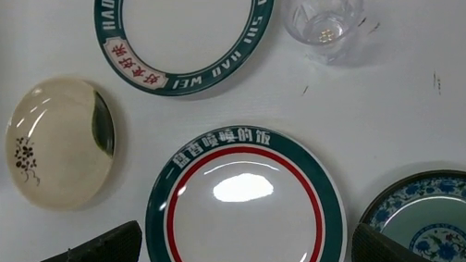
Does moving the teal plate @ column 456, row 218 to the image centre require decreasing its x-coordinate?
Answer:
yes
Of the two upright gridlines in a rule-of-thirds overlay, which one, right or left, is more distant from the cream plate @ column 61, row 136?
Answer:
right
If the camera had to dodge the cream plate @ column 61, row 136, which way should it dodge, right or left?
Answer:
right
